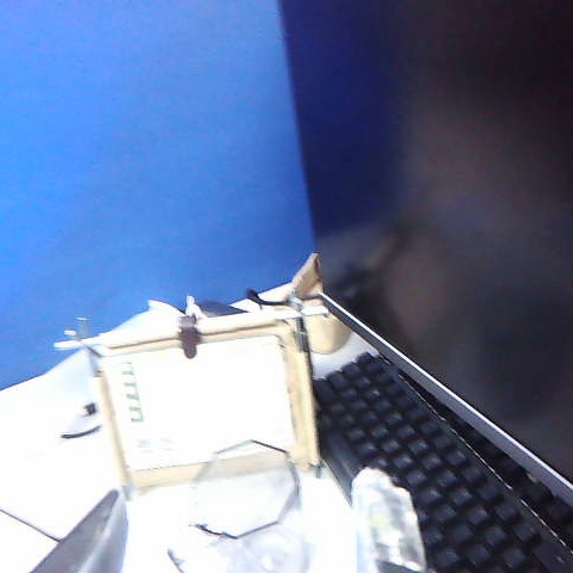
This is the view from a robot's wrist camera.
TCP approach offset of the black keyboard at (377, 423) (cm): 31
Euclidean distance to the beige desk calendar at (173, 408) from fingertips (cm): 43
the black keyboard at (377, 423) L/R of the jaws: right
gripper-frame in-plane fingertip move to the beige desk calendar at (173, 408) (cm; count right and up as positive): (-11, -28)
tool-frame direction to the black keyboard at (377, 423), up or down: down
